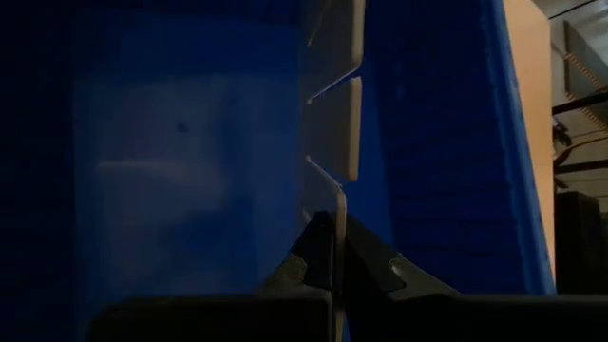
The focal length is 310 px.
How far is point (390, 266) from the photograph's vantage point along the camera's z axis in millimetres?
67

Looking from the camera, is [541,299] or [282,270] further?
[282,270]

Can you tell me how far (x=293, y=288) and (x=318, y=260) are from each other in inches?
0.48

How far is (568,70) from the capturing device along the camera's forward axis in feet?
8.942

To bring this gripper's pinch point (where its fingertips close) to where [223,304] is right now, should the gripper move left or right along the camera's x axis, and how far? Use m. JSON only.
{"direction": "left", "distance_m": 0.020}

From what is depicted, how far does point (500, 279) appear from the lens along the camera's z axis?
28.9 cm

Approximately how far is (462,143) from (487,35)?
4.10 inches

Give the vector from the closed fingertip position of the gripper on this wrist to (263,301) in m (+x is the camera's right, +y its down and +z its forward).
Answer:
(-0.015, -0.004, -0.074)

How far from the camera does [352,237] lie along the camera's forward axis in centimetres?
8.4

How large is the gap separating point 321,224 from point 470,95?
0.930ft

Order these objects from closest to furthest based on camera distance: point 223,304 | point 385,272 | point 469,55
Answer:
1. point 223,304
2. point 385,272
3. point 469,55

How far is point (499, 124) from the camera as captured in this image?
0.287 meters

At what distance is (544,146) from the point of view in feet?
2.664

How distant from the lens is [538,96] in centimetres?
82.5

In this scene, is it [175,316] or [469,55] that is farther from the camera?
[469,55]

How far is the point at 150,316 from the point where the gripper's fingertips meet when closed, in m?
0.079

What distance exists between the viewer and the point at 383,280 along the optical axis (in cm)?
6.2

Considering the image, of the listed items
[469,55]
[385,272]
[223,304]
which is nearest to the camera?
[223,304]

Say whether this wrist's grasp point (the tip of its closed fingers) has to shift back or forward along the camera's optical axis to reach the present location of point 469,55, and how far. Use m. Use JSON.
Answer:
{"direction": "forward", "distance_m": 0.195}

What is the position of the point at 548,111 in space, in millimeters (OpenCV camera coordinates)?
(671, -171, 847)

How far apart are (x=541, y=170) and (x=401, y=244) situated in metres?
0.621

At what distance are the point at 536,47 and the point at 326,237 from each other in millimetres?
1070

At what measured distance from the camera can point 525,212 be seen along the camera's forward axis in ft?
0.908

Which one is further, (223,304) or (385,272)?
(385,272)

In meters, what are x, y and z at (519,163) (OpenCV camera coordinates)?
(0.193, -0.008, 0.277)

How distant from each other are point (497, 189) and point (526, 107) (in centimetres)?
64.9

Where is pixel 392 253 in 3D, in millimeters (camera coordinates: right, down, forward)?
(21, 19, 75)
